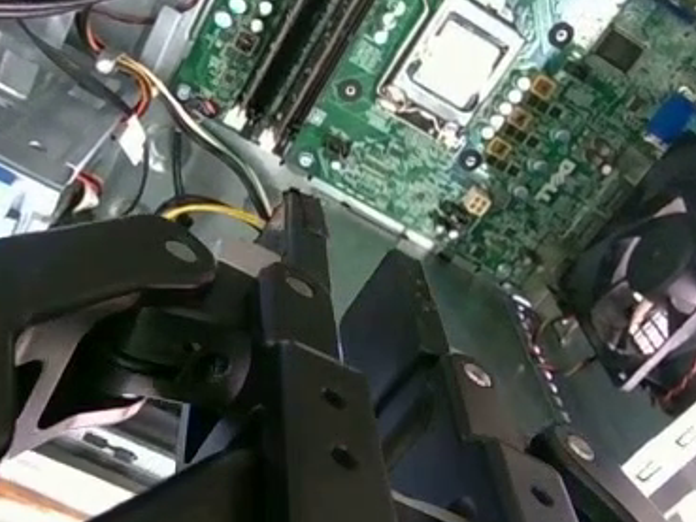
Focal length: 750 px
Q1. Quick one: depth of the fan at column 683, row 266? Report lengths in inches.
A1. 12.4 in.

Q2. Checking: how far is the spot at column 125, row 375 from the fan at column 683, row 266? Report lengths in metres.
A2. 0.268 m.

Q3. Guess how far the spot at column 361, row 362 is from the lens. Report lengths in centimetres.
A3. 14.5 cm.

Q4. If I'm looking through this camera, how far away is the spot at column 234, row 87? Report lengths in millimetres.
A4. 387 mm.

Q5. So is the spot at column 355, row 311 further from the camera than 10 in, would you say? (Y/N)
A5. N.

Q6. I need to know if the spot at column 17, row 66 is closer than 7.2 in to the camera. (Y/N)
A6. N.

